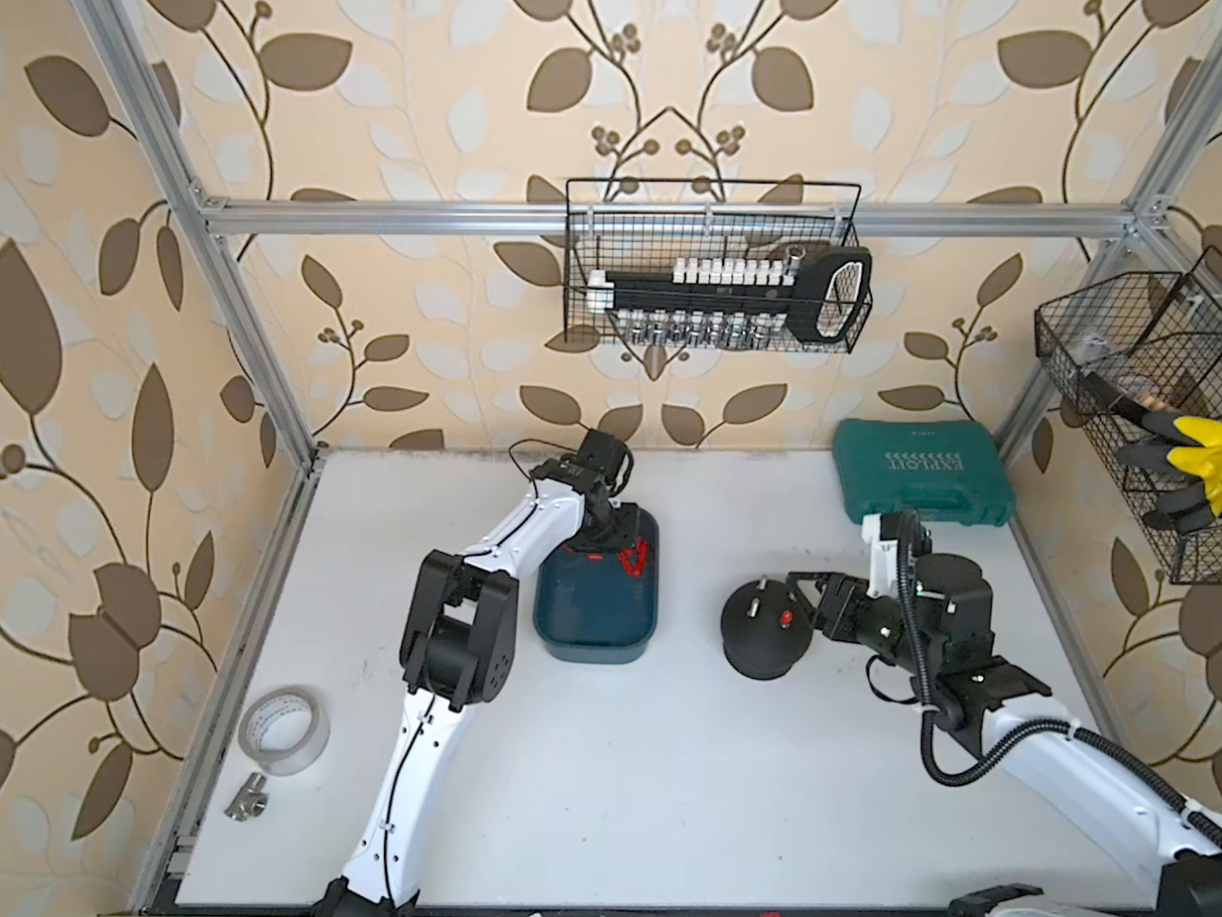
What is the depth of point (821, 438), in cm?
124.1
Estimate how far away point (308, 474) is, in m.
1.235
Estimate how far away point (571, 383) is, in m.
1.162
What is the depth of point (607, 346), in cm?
112.9
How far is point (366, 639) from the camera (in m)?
0.682
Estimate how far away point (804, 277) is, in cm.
83.5
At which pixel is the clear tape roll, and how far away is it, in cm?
(286, 728), 92.4 cm
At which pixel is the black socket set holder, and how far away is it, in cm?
(739, 301), 86.0 cm
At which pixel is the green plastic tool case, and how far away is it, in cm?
(943, 470), 113.7 cm
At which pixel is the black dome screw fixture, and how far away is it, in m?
(756, 629), 0.903 m
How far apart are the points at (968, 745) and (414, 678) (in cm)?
49.1
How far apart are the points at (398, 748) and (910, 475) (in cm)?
86.7
